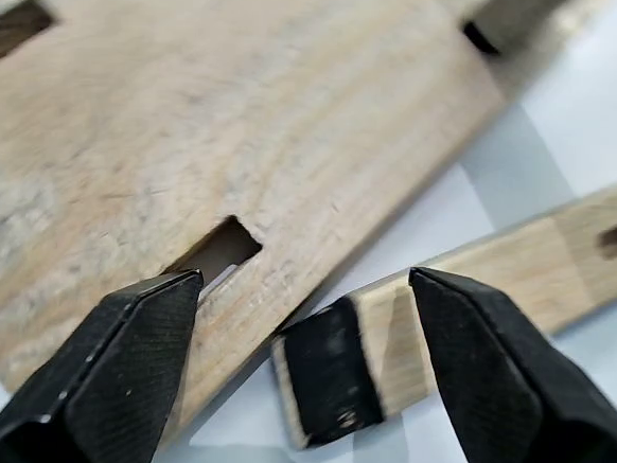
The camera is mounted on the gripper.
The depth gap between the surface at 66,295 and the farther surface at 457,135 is 31 millimetres.
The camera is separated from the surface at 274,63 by 114 millimetres.
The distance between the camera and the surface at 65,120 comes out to 100 millimetres.
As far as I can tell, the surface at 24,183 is 93 millimetres from the camera.
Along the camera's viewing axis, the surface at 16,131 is 97 millimetres out.
